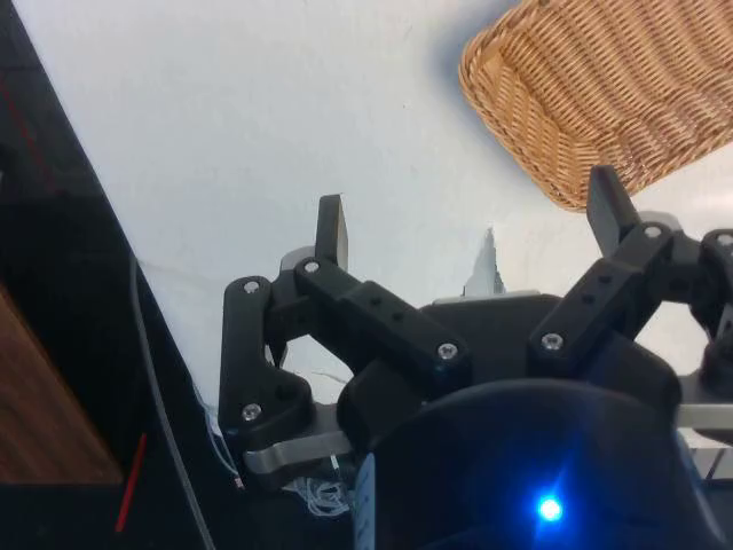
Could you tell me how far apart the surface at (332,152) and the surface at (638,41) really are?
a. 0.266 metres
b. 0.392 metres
a. 0.266 metres
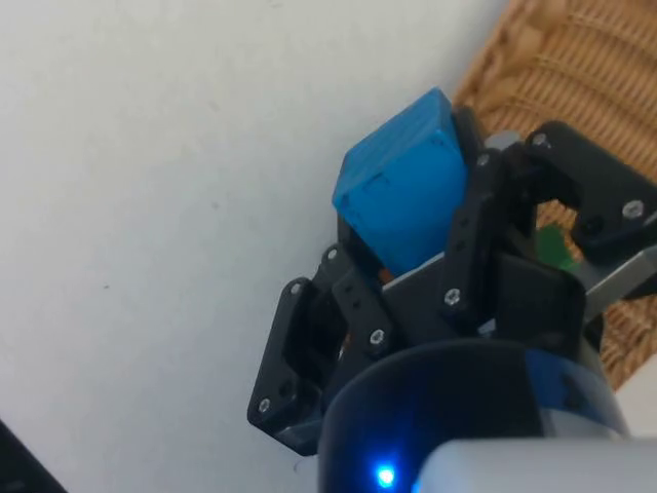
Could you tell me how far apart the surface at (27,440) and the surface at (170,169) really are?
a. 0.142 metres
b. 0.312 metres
b. 0.312 metres
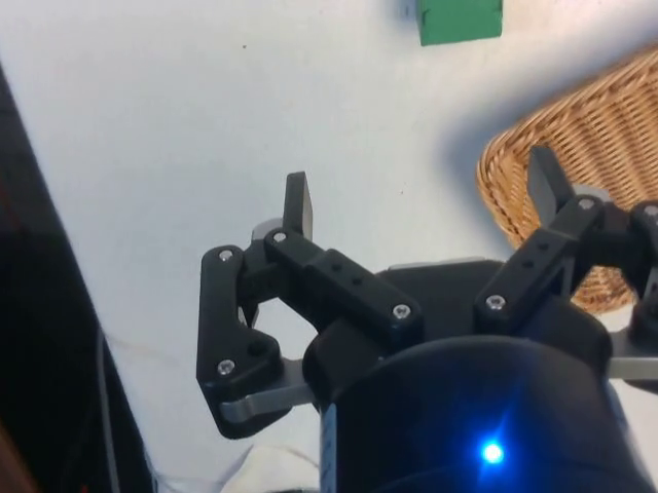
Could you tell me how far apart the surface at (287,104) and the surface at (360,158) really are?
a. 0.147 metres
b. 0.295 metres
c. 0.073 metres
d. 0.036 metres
c. 0.073 metres
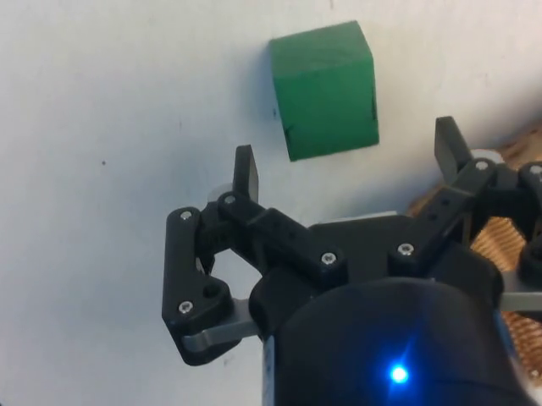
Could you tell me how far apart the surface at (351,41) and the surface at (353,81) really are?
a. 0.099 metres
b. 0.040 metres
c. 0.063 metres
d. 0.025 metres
d. 0.025 metres
